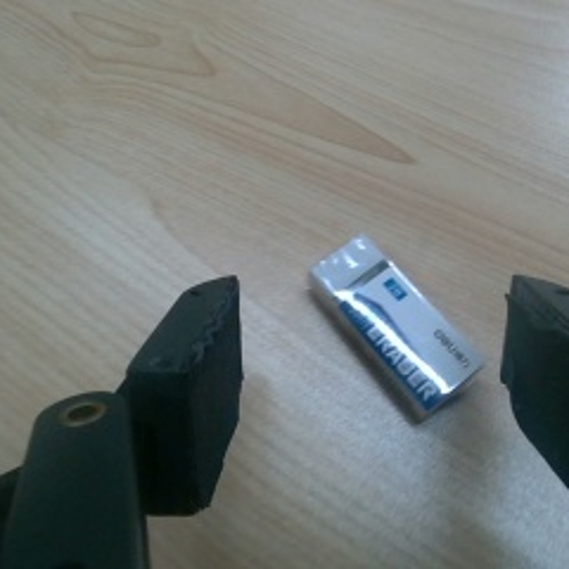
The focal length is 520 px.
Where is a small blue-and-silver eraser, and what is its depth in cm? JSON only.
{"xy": [397, 323], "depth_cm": 11.7}
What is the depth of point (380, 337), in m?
0.12
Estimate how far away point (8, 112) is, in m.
0.16
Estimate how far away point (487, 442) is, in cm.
11.6
